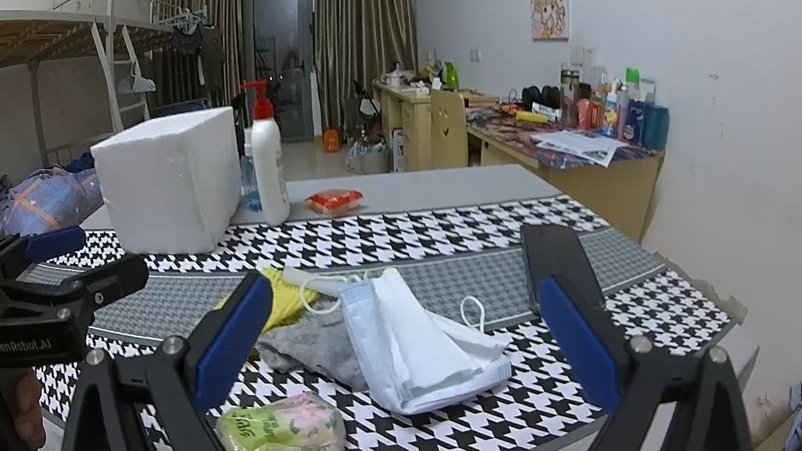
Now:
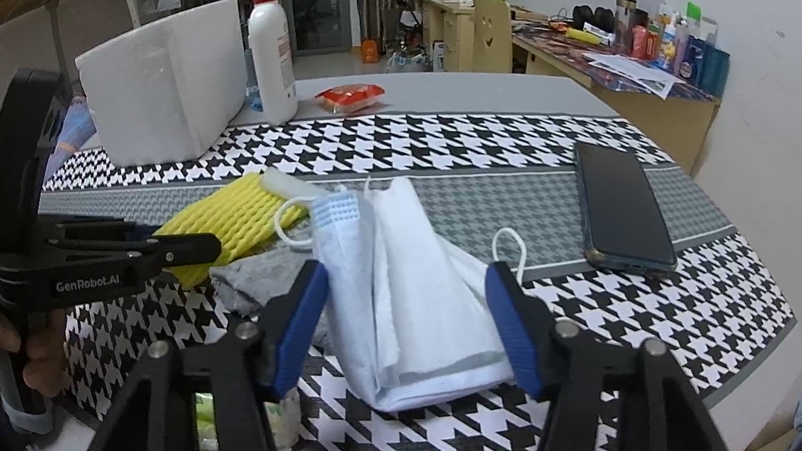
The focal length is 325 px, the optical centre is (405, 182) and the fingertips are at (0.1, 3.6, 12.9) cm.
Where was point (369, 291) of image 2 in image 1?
[385, 340]
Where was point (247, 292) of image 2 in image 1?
[291, 354]
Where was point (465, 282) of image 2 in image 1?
[443, 331]
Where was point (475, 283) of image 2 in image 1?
[452, 332]
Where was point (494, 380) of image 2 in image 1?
[474, 390]
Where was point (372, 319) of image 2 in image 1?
[390, 357]
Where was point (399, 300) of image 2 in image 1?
[402, 345]
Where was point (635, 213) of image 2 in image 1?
[570, 273]
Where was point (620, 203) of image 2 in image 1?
[558, 267]
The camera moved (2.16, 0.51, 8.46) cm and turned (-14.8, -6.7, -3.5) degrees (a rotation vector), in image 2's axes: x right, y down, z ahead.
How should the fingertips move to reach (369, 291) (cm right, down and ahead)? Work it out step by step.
Match in image 1: (385, 340)
Lens distortion: small
Corrected for the turn = (385, 340) rotated by (14.8, 6.7, 3.5) degrees = (417, 245)
Disparity in x = 417 − 369 = 48 px
Pixels from centre = 417 − 405 = 12 px
Depth = (focal length × move right − pixels from centre × move ahead) ÷ disparity = (325 × 2.16 − 12 × 8.46) ÷ 48 = (702 − 101.52) ÷ 48 = 600.48 ÷ 48 = 12.5 cm
Right of the camera ≈ -1.4 cm
Down from the camera ≈ 4.4 cm
Offset = (right, down, depth) − fingertips = (-1.4, 4.4, 12.5) − (0.1, 3.6, 12.9) = (-1.5, 0.8, -0.4) cm
Between the fingers? yes
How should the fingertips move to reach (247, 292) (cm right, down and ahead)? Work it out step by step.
Match in image 1: (291, 354)
Lens distortion: significant, but it mostly cancels in the depth
Corrected for the turn = (291, 354) rotated by (14.8, 6.7, 3.5) degrees = (334, 249)
Disparity in x = 334 − 247 = 87 px
Pixels from centre = 334 − 405 = -71 px
Depth = (focal length × move right − pixels from centre × move ahead) ÷ disparity = (325 × 2.16 − (-71) × 8.46) ÷ 87 = (702 − (-600.66)) ÷ 87 = 1302.66 ÷ 87 = 15.0 cm
Right of the camera ≈ -8.3 cm
Down from the camera ≈ 5.7 cm
Offset = (right, down, depth) − fingertips = (-8.3, 5.7, 15.0) − (0.1, 3.6, 12.9) = (-8.4, 2.1, 2.1) cm
Between the fingers? no
